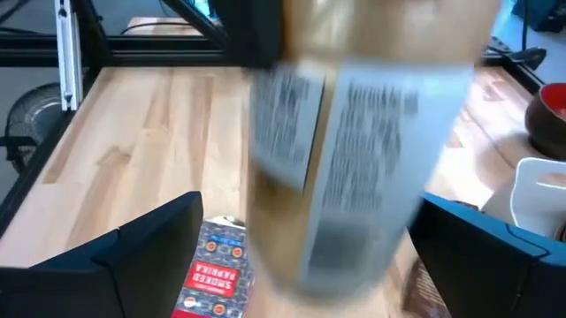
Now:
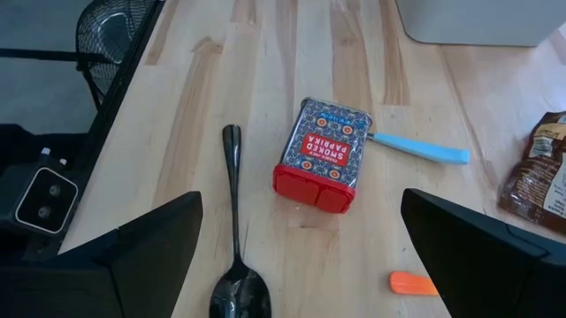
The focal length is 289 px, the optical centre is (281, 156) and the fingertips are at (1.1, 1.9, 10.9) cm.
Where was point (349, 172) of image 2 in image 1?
[236, 305]
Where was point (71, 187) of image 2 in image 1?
out of view
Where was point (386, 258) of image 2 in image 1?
out of view
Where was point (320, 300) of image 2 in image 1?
out of view
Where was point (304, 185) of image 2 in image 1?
out of view
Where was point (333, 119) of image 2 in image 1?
[224, 242]
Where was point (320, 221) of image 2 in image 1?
out of view
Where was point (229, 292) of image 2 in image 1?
out of view
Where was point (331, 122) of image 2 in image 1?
[221, 245]
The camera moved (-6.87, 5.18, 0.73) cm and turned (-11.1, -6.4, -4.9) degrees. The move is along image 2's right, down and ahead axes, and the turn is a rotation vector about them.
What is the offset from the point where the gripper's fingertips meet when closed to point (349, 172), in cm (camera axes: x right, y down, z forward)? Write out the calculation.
Same point in image 1: (236, 305)
Lens distortion: small
With the camera's turn undone = (236, 305) rotated by (11.1, 6.4, 4.9) degrees = (262, 236)
Disparity in x = 262 - 349 = -87 px
Pixels from centre = 262 - 281 = -19 px
Depth = (focal length * move right - pixels from centre * move ahead) / disparity = (289 * (-6.87) - (-19) * 0.73) / (-87) = (-1985.43 - (-13.87)) / (-87) = -1971.56 / (-87) = 22.7 cm
Right of the camera = (x - centre x) * depth / focal length = (349 - 281) * 22.7 / 289 = 5.3 cm
Down from the camera = (y - centre y) * depth / focal length = (172 - 156) * 22.7 / 289 = 1.3 cm
From the fingertips = (right, down, depth) - fingertips = (5.3, 1.3, 22.7) - (1.1, 1.9, 10.9) = (4.2, -0.6, 11.8) cm
Between the fingers? no
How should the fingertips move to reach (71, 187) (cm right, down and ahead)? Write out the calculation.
Same point in image 1: out of view, so can't triangulate
Depth ~ 24.0 cm
Right of the camera ~ -17.7 cm
Down from the camera ~ 2.6 cm
From the fingertips = (right, down, depth) - fingertips = (-17.7, 2.6, 24.0) - (1.1, 1.9, 10.9) = (-18.8, 0.7, 13.1) cm
Between the fingers? no
